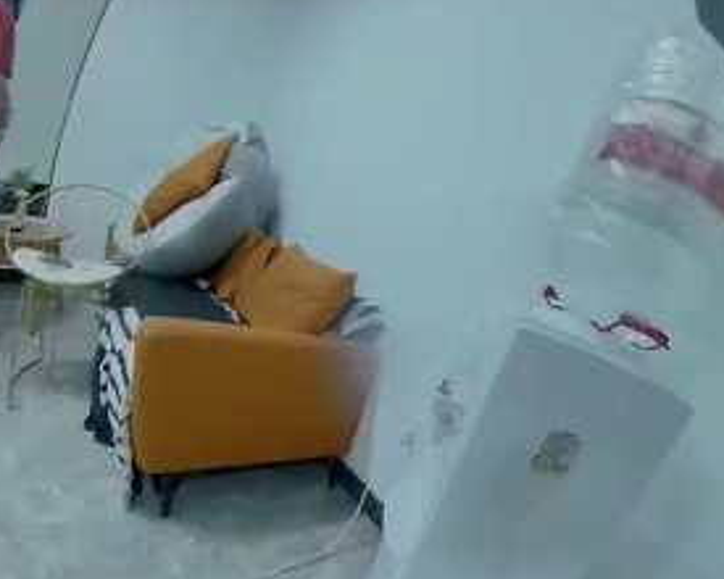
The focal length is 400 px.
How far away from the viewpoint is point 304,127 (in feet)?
6.455

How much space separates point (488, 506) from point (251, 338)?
2.424ft

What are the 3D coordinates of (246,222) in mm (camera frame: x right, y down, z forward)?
(-490, -293, 1828)

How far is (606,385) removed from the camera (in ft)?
1.323

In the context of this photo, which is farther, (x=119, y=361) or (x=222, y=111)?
(x=222, y=111)

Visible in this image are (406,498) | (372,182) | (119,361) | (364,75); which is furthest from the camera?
(364,75)

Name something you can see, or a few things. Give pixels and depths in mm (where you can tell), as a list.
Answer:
- orange armchair (235, 396): 1017 mm
- white water dispenser (538, 472)

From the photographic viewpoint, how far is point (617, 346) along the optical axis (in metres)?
0.456

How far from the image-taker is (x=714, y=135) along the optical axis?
1.228ft

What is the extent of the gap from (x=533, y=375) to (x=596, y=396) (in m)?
0.088

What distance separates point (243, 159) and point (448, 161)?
98.3 cm

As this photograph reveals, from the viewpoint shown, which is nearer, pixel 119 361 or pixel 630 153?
pixel 630 153

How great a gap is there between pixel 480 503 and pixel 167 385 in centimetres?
77.1

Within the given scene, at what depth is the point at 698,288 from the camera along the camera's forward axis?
16.59 inches

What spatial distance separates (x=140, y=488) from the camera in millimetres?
1032

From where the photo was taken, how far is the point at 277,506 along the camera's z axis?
1138 mm

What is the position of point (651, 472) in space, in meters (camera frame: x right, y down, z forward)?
(0.386, 0.228, 0.399)

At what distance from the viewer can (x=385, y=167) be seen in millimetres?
1422
